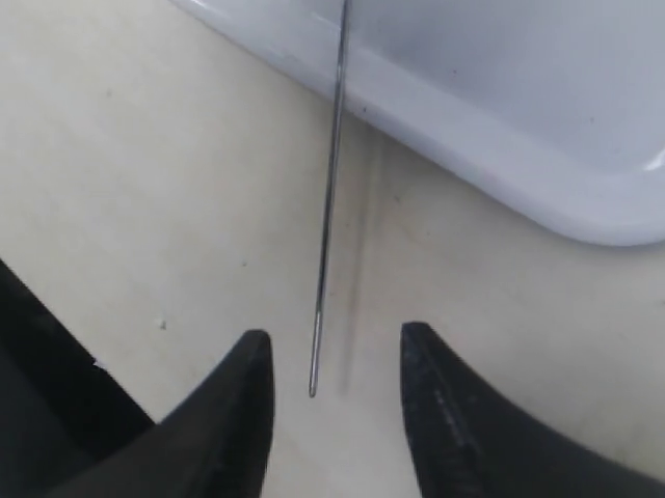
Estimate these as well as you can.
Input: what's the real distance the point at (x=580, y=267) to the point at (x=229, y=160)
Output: Approximately 11.4 cm
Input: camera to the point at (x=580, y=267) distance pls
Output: Approximately 14.1 cm
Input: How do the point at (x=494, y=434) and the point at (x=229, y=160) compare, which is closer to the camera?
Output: The point at (x=494, y=434)
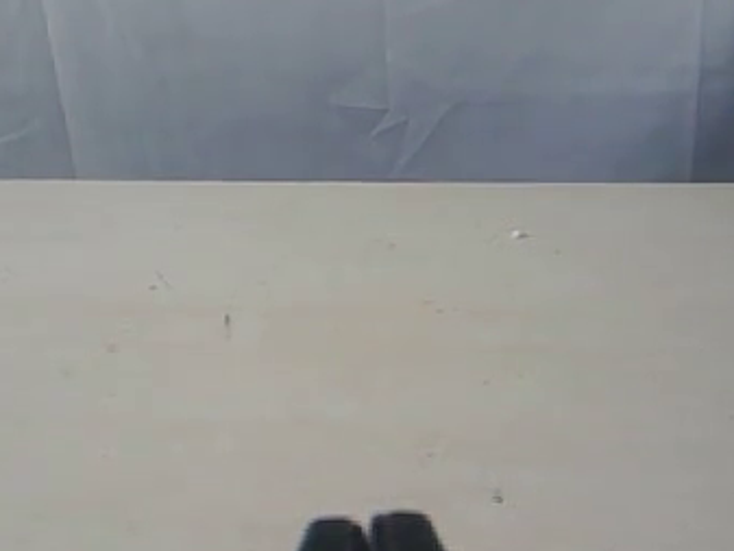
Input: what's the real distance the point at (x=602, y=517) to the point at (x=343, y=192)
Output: Approximately 34.9 cm
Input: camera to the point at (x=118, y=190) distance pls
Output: Approximately 72.3 cm
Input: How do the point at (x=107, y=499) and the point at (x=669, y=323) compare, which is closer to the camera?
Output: The point at (x=107, y=499)
